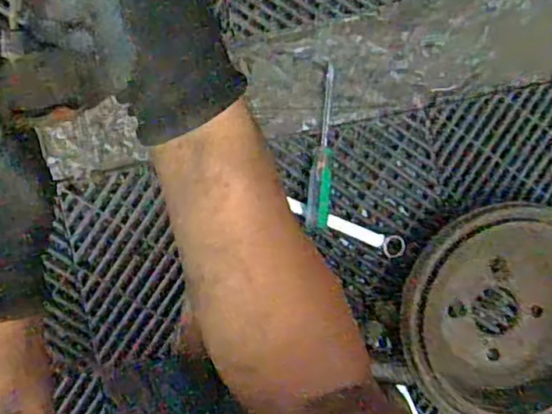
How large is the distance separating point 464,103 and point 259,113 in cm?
22.9

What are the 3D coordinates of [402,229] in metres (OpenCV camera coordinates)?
(0.139, 0.025, 0.668)

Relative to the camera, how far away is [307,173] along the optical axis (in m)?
0.650

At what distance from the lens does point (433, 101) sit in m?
0.677

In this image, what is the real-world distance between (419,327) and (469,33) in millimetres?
331

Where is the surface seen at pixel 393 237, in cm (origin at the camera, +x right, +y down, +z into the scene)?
(12.8, 3.3, 66.6)

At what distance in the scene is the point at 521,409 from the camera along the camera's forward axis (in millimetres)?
690

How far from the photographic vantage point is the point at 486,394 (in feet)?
2.253

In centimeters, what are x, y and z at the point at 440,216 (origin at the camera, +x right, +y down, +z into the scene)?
(18.1, 1.0, 67.2)

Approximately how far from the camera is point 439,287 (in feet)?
2.196

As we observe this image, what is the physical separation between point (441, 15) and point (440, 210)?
0.219m

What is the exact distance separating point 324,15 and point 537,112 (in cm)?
26.4

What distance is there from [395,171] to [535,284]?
7.71 inches

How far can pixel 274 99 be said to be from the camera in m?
0.658

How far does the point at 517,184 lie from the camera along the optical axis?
0.689 m

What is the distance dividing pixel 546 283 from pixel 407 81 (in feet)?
0.879

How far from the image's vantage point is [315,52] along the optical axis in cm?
65.7

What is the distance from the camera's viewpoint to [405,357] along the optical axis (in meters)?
0.653
